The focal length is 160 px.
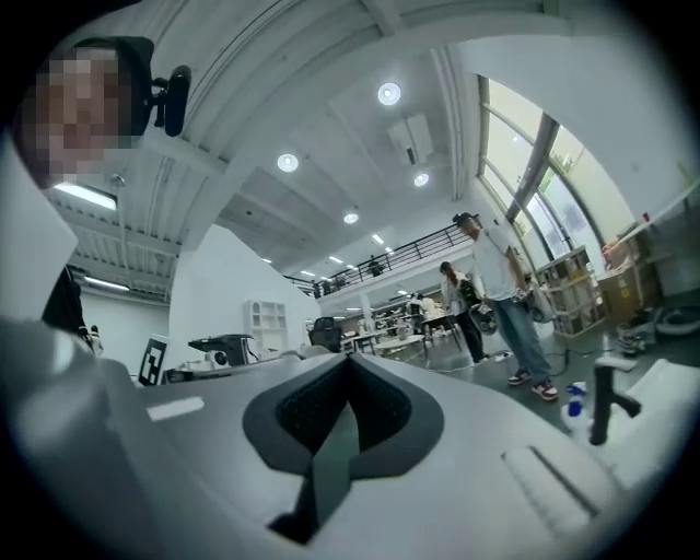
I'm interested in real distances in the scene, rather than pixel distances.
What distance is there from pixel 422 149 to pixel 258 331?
6.129m

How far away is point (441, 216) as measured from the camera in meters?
5.880

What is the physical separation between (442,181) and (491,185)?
1667 mm

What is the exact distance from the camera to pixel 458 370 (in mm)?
2039

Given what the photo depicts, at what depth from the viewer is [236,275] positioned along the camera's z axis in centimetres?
310.9

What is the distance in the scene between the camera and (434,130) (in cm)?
330.2

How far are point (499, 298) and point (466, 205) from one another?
6230 millimetres

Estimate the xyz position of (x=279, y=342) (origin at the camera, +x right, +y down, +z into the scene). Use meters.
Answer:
(-1.692, 1.655, 3.555)

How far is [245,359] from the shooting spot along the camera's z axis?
1.807 metres

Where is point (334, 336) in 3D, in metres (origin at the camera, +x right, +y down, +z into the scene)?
(-0.237, 0.887, 2.215)

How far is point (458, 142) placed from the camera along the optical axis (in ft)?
10.454

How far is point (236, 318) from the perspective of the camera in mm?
2808

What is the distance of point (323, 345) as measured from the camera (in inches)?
82.96

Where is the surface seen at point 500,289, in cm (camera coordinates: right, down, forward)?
(121.5, 13.3, 107.2)

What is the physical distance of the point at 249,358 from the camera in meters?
1.881

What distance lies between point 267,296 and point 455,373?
13.374 feet
